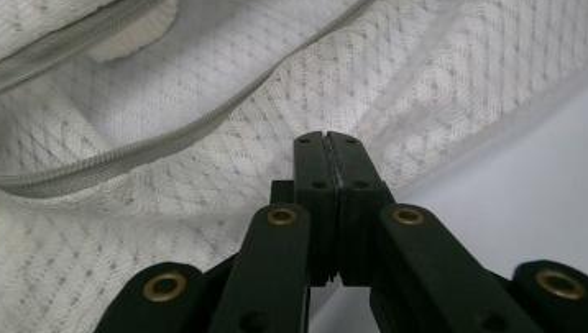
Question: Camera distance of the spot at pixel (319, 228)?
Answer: roughly 7.9cm

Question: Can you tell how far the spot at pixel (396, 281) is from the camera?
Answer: roughly 6.7cm

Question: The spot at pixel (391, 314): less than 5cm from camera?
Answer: nope

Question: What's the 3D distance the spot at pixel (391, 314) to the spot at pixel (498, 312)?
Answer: roughly 2.6cm

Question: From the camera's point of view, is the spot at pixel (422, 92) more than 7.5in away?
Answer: nope

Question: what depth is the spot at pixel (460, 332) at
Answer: roughly 4.5cm

